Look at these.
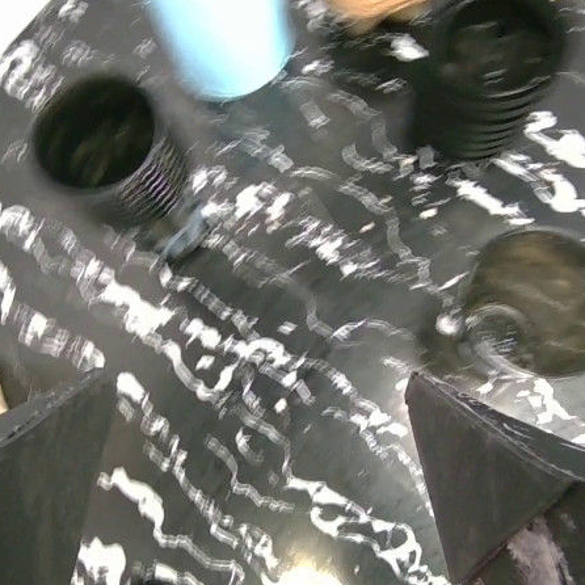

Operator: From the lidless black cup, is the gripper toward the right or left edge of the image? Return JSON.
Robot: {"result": "right"}
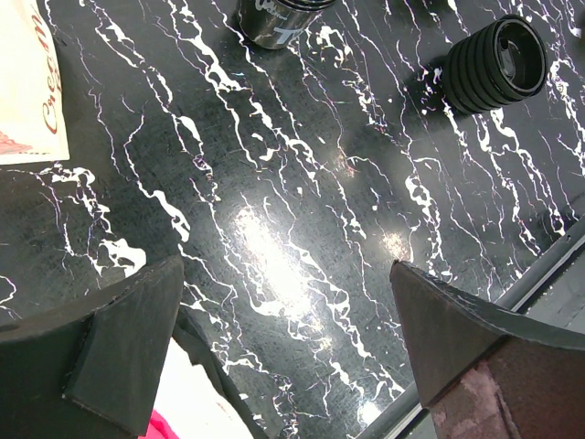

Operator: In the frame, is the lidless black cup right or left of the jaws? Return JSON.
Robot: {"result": "right"}
